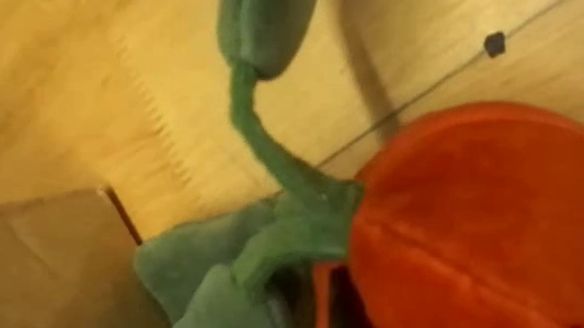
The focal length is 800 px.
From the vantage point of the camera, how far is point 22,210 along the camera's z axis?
0.804ft

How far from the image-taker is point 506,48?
182 mm

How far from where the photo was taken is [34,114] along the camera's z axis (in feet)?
0.958

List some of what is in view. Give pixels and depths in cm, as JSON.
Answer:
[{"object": "orange-and-green plush toy", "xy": [499, 281], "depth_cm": 13.2}]

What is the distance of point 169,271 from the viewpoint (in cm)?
25.0

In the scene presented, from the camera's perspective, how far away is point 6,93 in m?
0.300

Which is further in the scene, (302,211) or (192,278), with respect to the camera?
(192,278)

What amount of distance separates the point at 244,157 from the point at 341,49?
0.155 feet

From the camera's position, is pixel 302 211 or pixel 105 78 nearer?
pixel 302 211

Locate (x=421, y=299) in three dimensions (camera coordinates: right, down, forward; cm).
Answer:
(2.2, 2.4, 13.8)

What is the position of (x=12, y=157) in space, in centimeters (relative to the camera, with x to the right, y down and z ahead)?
(-10.3, -0.2, 30.4)

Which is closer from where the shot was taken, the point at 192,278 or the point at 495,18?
the point at 495,18

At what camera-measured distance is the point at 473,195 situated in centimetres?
14.6

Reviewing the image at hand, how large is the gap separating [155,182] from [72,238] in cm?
3.1

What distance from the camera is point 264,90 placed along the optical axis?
0.750ft

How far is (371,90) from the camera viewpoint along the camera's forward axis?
20.5 cm

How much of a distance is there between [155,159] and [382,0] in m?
0.097

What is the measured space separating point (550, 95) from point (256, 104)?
8.6 cm
